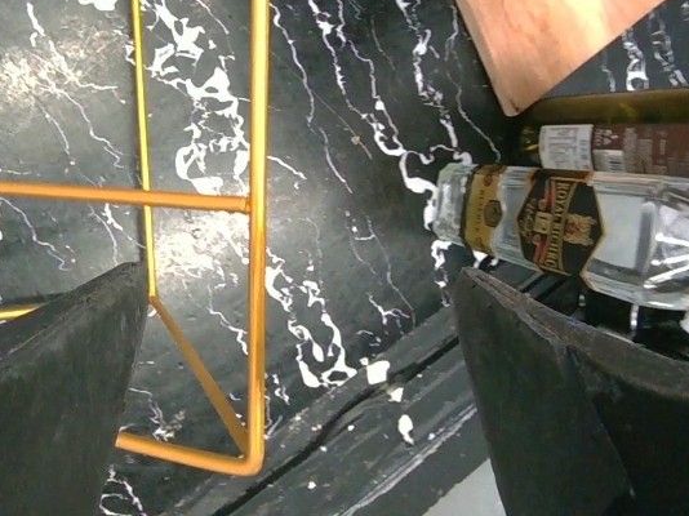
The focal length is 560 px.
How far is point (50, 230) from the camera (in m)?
0.333
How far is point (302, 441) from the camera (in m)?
0.427
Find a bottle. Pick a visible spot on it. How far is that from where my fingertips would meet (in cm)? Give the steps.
Where the fingertips would meet: pixel (298, 278), depth: about 14.9 cm
Bottle: pixel (653, 235), depth: about 27.9 cm
Forward = object depth - fingertip depth = 27.9 - 14.9 = 13.0 cm
Right of the fingertips: about 17.7 cm
Down from the fingertips: about -0.6 cm
Straight-line distance = sqrt(forward^2 + right^2 + down^2) = sqrt(13.0^2 + 17.7^2 + (-0.6)^2) = 22.0 cm
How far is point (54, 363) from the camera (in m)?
0.094
